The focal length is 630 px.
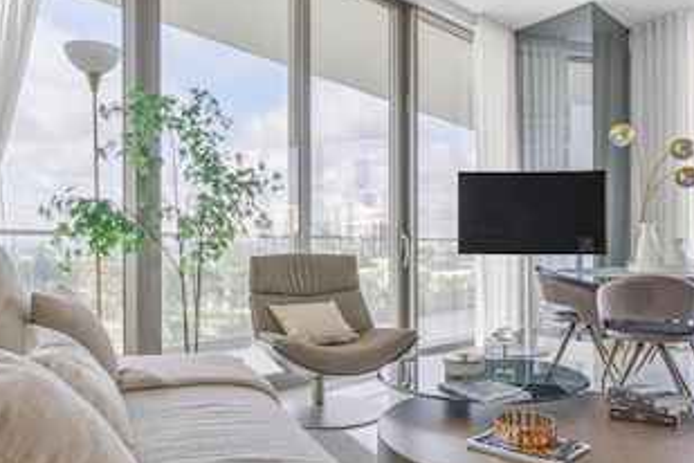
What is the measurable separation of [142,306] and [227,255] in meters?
0.65

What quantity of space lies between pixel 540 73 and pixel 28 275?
442 cm

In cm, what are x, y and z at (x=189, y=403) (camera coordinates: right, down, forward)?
(-44, 49, 178)

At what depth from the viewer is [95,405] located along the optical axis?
1245 millimetres

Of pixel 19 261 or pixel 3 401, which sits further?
pixel 19 261

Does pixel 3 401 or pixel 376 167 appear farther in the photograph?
pixel 376 167

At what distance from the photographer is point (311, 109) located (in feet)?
13.8

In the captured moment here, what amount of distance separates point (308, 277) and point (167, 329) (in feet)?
2.67

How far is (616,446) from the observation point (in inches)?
75.5

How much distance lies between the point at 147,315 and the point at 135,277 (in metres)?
0.20

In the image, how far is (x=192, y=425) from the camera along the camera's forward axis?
157 cm

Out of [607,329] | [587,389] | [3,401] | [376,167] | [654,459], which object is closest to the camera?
[3,401]

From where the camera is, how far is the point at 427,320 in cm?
507

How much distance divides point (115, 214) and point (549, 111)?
13.3 ft

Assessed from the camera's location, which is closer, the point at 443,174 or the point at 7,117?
the point at 7,117

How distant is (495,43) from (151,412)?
4.59 m

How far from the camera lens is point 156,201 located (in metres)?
3.27

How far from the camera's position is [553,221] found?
164 inches

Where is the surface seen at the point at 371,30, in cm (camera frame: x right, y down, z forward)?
(19, -151, 483)

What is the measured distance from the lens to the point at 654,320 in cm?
324

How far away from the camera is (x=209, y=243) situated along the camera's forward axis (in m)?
3.14

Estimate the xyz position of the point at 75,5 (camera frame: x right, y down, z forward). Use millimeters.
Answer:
(-1327, -1101, 3162)

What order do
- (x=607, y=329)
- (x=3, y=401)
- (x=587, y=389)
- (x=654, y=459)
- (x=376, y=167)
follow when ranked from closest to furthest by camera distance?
(x=3, y=401), (x=654, y=459), (x=587, y=389), (x=607, y=329), (x=376, y=167)
